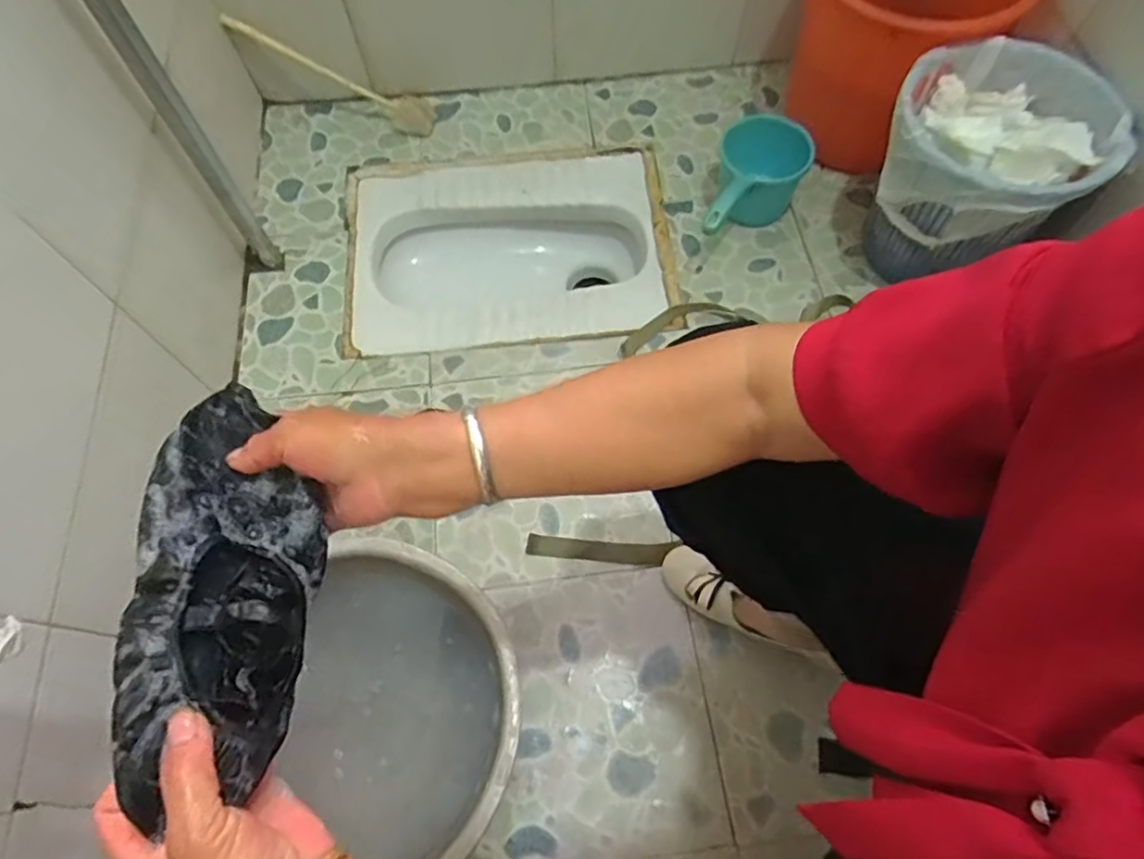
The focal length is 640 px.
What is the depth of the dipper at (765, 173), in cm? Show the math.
Endpoints: (759, 113), (759, 227)
Physical size ≈ 17.2 cm
Apparent size = 227 - 113 = 114 px
Depth = focal length * physical size / apparent size = 640 * 17.2 / 114 = 96.6 cm
